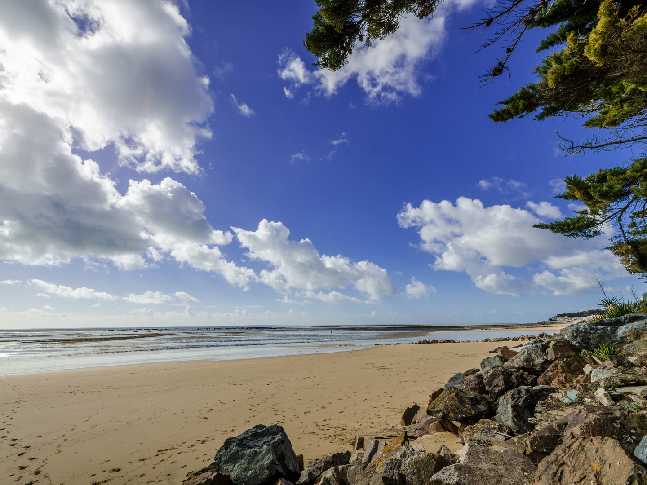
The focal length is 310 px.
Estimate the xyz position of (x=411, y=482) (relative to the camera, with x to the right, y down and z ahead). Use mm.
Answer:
(839, 2320, 2986)

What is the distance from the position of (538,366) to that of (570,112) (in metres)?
6.81

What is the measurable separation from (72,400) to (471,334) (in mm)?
50537

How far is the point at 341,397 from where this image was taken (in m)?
8.61

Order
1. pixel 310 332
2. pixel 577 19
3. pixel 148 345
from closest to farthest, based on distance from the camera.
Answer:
pixel 577 19 → pixel 148 345 → pixel 310 332

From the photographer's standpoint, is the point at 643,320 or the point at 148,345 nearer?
the point at 643,320

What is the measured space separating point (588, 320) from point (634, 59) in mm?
7340

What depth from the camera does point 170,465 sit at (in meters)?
4.90

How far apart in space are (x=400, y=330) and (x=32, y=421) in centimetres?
7870

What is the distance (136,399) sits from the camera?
9.08 m

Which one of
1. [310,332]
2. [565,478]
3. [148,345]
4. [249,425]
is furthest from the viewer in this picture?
[310,332]

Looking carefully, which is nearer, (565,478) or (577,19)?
(565,478)

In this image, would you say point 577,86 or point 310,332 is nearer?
point 577,86

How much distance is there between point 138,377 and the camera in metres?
12.7

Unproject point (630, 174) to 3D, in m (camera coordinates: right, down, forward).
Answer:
(8.83, -1.97, 9.15)

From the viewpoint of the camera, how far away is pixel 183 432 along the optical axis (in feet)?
20.7

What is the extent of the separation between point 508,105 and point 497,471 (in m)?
8.20

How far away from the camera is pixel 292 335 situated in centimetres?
5417

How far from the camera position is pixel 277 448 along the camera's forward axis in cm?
408

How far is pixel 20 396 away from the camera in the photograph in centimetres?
967

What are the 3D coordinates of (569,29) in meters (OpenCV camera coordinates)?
(6.41, -5.59, 8.26)

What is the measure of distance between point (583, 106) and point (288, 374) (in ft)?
42.7

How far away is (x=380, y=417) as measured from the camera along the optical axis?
681 centimetres
